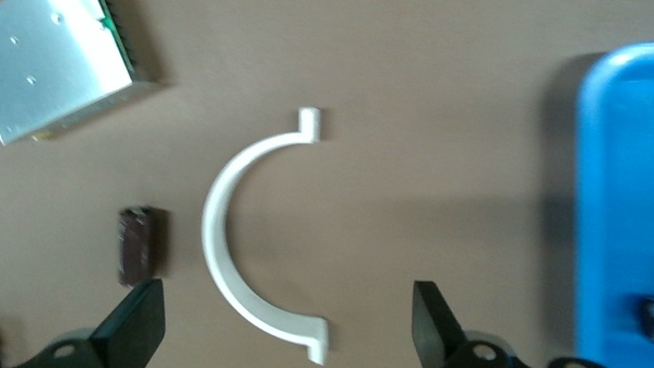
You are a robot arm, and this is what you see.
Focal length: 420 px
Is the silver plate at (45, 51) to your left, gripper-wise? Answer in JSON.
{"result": true}

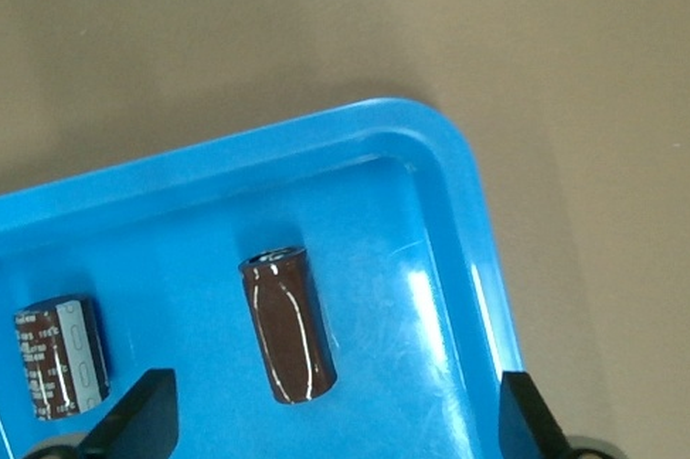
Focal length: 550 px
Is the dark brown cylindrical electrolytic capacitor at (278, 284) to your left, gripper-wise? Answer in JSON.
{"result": true}

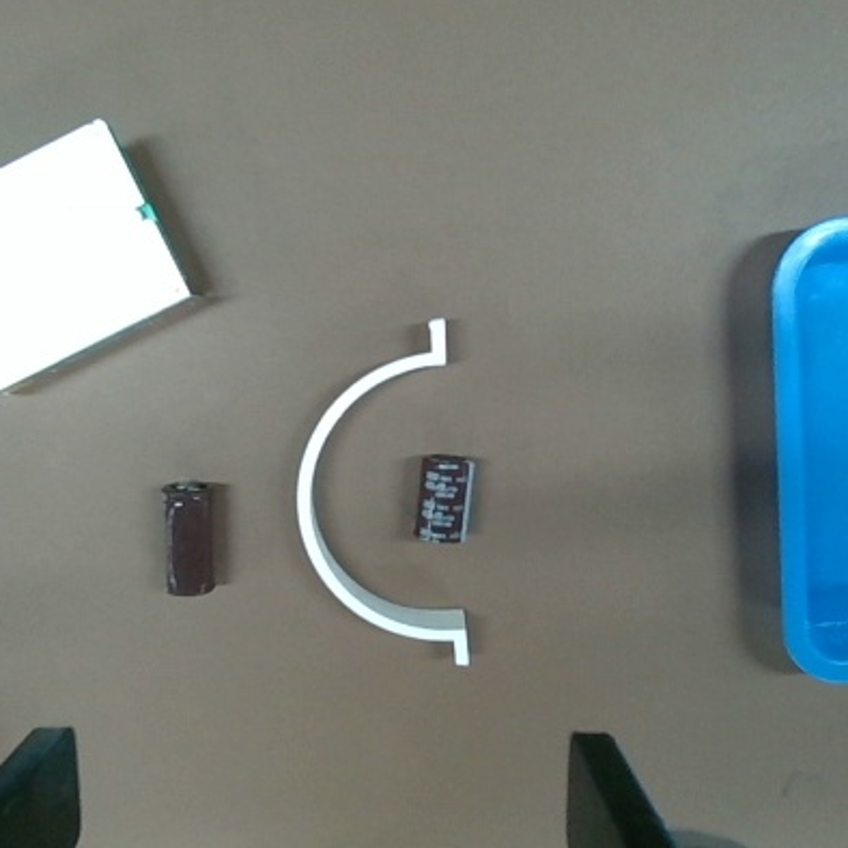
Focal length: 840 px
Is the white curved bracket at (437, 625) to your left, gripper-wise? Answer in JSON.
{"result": false}

